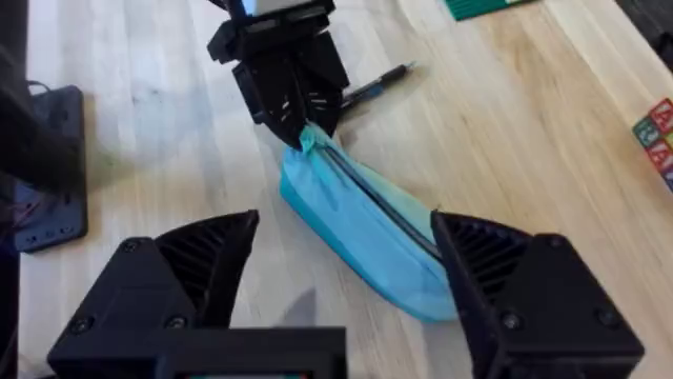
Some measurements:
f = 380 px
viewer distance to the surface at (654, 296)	36.7 cm
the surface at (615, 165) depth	41.9 cm
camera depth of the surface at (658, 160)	41.2 cm
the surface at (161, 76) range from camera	49.2 cm
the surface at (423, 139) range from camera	44.2 cm
